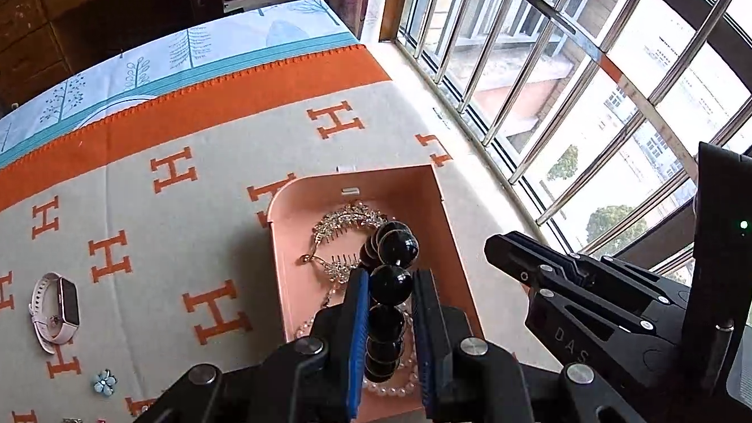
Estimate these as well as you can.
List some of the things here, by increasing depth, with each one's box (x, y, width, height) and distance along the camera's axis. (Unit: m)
1. pearl bracelet: [294, 299, 125, 99]; 0.222 m
2. silver hair accessory: [295, 201, 93, 137]; 0.289 m
3. pink plastic tray: [268, 165, 215, 258]; 0.298 m

